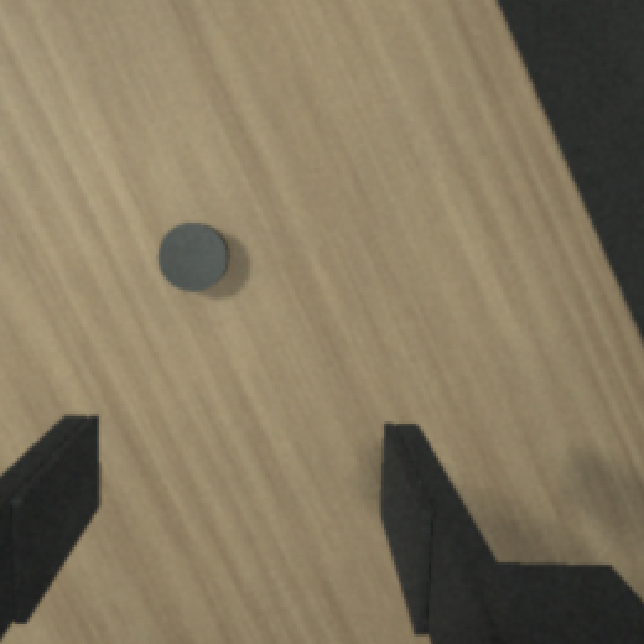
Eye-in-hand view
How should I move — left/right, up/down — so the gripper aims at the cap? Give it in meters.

left by 0.026, then up by 0.040

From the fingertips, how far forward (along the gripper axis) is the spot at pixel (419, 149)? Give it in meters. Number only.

0.119

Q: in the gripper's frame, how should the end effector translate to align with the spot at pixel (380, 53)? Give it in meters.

right by 0.048, then up by 0.120

